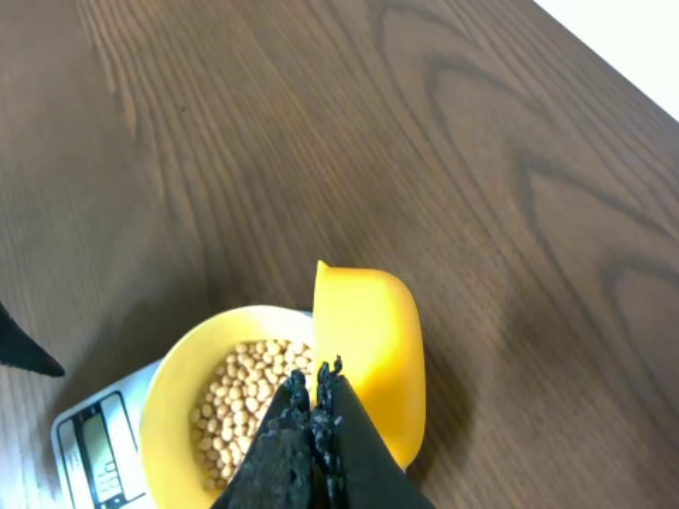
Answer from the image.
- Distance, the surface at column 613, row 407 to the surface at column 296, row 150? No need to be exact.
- About 28 centimeters apart.
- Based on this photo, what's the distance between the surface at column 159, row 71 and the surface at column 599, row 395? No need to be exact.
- They're about 44 centimeters apart.
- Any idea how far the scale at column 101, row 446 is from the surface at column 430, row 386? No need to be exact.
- My estimate is 22 centimeters.
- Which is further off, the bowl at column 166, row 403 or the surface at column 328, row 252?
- That would be the surface at column 328, row 252.
